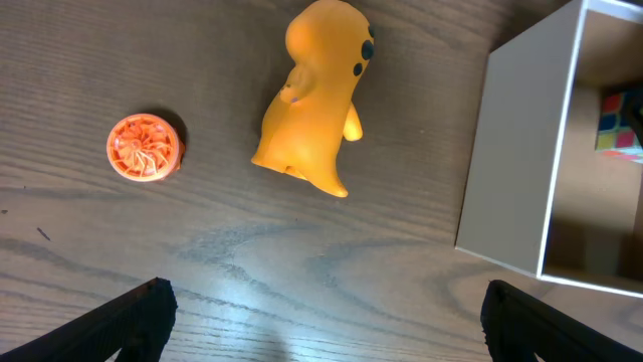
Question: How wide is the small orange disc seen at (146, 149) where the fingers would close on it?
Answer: 52 mm

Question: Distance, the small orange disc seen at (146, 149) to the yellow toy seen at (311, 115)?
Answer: 130 mm

